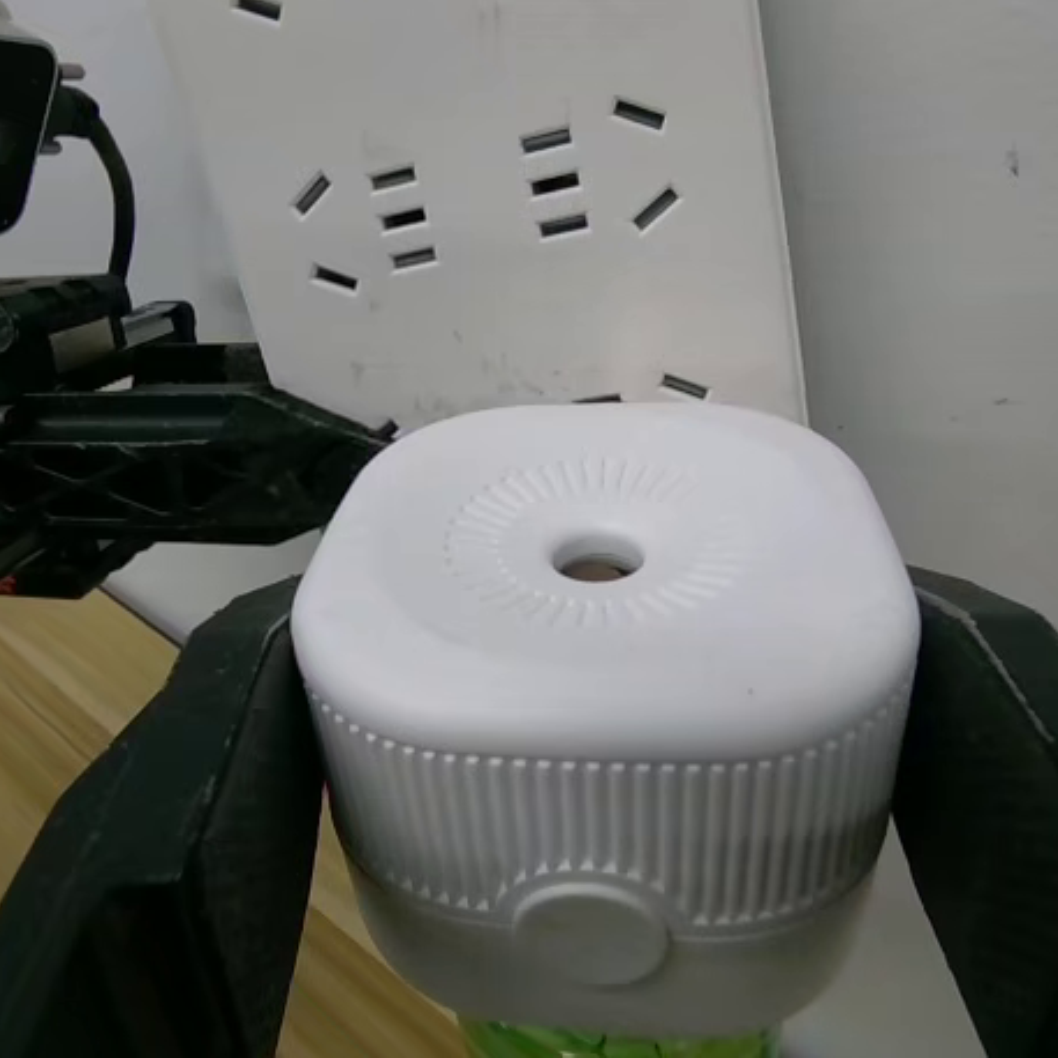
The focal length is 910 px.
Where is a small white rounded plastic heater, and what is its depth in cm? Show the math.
Location: (605, 640)
Edge pixels: (318, 719), (901, 719)
Size in pixels = 901 − 318 = 583 px
Real size ≈ 4.8 cm
Distance = focal length × real size / size in pixels = 910 × 4.8 / 583 = 7.5 cm
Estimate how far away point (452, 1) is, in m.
0.124
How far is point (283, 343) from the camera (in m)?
0.157
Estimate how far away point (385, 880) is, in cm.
7.8
